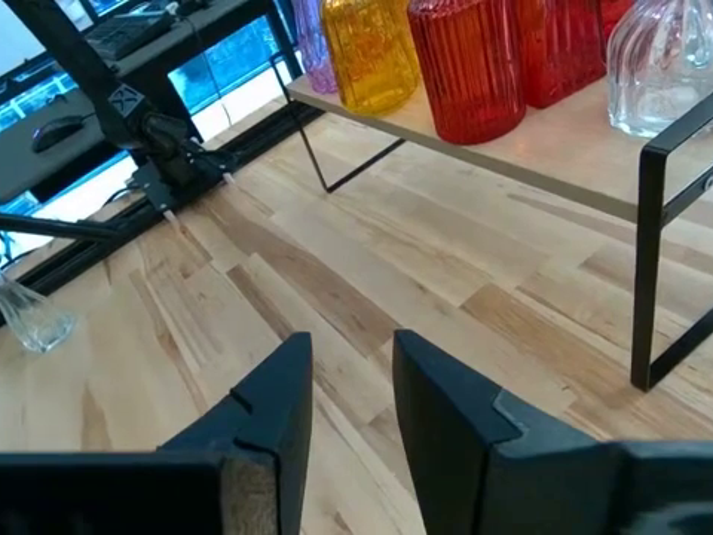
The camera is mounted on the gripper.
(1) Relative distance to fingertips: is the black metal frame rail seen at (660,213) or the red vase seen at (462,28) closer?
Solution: the black metal frame rail
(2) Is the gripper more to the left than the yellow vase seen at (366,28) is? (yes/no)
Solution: yes
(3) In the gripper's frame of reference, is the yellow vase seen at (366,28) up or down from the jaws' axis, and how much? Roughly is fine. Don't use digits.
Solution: up: four inches
